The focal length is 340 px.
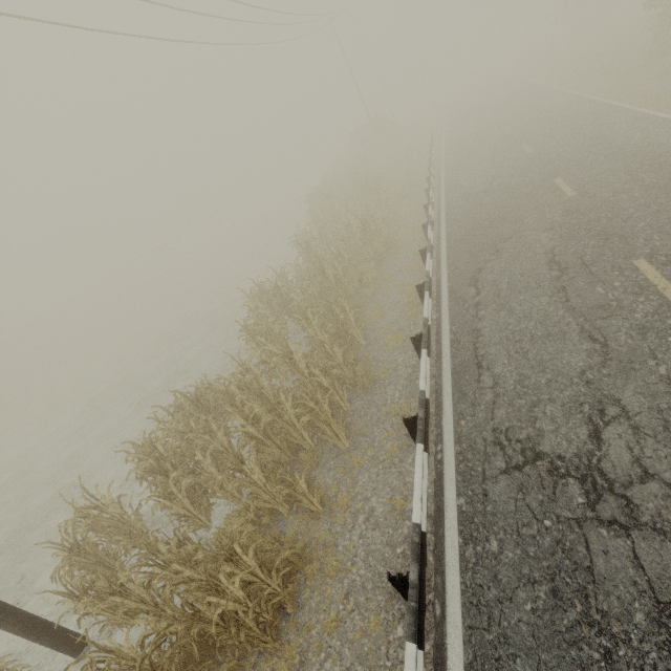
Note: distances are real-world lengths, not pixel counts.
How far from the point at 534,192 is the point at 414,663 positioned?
12.2m

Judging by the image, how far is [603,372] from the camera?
16.1 ft

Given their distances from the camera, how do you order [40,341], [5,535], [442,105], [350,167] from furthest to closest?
[40,341]
[442,105]
[350,167]
[5,535]

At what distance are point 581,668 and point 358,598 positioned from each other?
238 centimetres

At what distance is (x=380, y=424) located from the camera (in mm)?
6465

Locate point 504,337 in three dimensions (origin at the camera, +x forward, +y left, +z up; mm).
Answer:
(6441, -3251, -30)

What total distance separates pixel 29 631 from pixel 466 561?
689 centimetres

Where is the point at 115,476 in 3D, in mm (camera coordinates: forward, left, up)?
(10055, 6583, -4226)

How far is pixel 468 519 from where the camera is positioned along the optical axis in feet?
14.1

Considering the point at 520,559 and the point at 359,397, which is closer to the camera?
the point at 520,559

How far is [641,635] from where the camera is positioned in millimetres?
2908

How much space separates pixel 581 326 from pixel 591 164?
794cm

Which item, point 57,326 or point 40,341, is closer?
point 40,341

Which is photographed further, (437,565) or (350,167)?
(350,167)

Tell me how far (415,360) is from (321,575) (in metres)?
4.38

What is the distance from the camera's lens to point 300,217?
30203 millimetres

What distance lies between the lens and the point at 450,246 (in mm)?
10656

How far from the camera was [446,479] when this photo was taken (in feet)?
15.9

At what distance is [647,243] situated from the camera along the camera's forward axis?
657 centimetres

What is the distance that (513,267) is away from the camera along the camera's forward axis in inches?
317

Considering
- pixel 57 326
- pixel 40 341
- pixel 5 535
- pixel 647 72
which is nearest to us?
pixel 5 535

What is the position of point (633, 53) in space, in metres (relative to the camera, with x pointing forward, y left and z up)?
(18.94, -16.84, 15.89)
